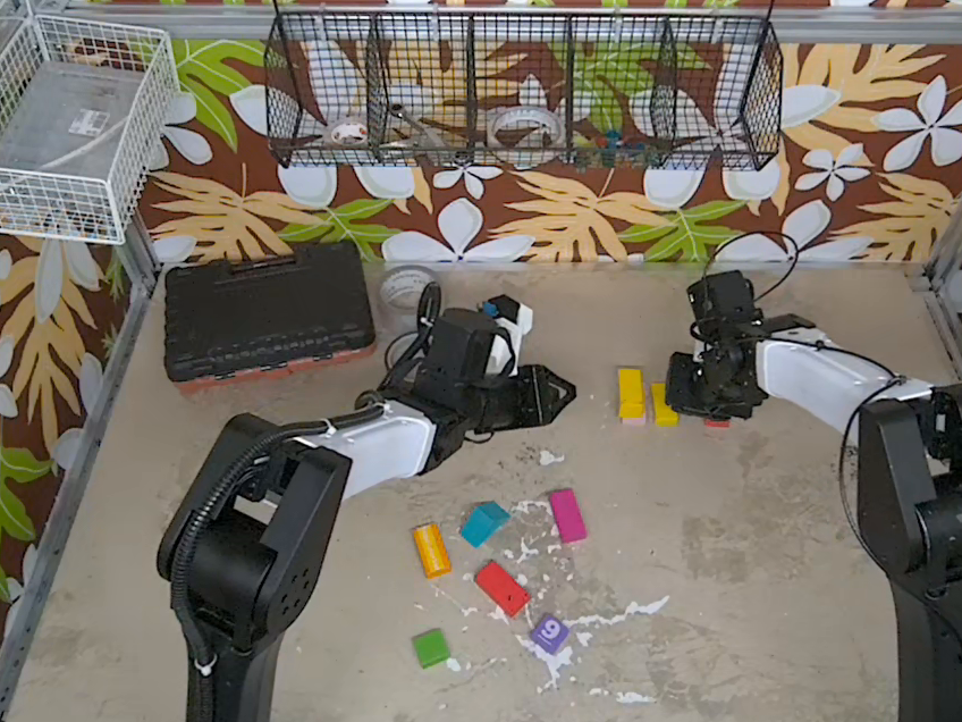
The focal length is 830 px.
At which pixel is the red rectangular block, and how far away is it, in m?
(494, 577), 0.931 m
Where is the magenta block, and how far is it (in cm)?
(563, 502), 97.7 cm
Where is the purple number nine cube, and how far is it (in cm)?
(550, 632), 87.6 cm
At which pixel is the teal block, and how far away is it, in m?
(482, 520), 0.948 m
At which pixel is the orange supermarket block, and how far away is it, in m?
(431, 544), 0.949 m
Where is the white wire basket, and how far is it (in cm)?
(56, 123), 87.5 cm
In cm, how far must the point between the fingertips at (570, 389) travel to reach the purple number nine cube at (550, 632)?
27.2
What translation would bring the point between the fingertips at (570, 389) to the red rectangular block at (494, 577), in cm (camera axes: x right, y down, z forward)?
-8.9, 20.8, -4.5
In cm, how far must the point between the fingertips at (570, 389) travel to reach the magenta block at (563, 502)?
13.2
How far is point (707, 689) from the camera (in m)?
0.852
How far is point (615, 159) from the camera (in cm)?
95.5
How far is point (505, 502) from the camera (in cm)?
98.9
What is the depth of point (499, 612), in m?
0.906
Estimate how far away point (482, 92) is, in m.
1.007
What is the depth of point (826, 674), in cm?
86.3
